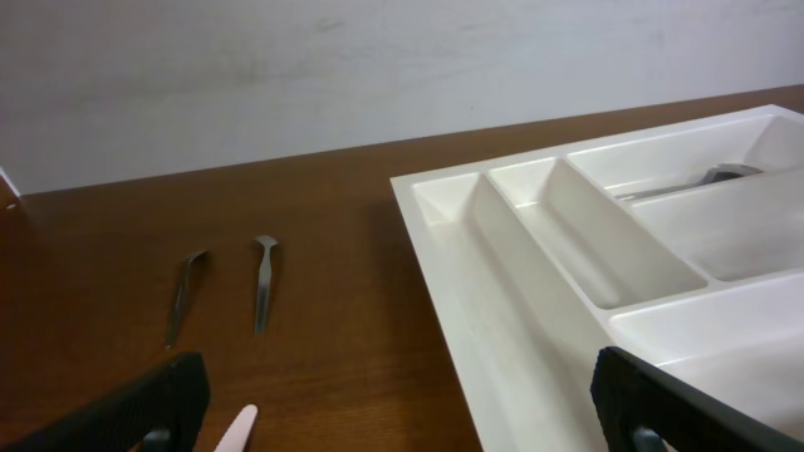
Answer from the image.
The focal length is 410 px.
Would cropping away the right half of this picture keep the part of the tray seen at [676, 259] in view?
No.

After flipping this image so left swaps with right, is the tray seen at [676, 259] on the right or left?
Left.

